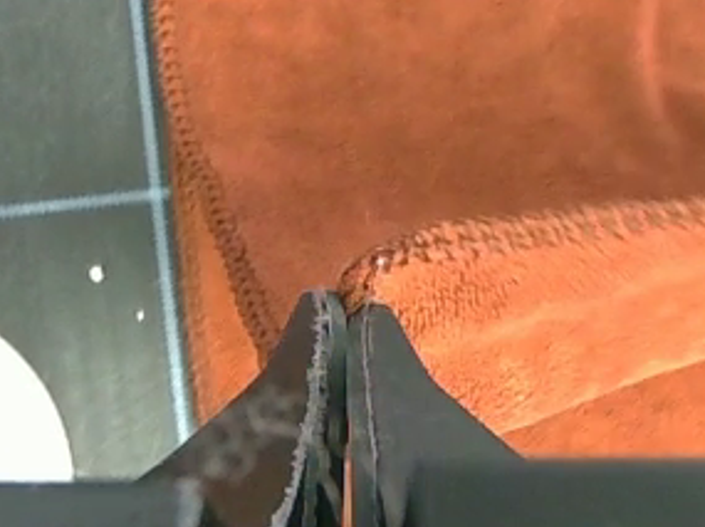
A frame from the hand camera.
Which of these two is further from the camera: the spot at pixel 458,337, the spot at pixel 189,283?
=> The spot at pixel 189,283
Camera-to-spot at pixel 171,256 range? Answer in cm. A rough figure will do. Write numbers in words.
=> Twenty-eight centimetres
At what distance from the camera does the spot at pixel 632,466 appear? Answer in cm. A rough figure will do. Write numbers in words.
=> Four centimetres
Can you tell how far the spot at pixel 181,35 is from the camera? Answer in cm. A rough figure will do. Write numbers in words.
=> Twenty-eight centimetres
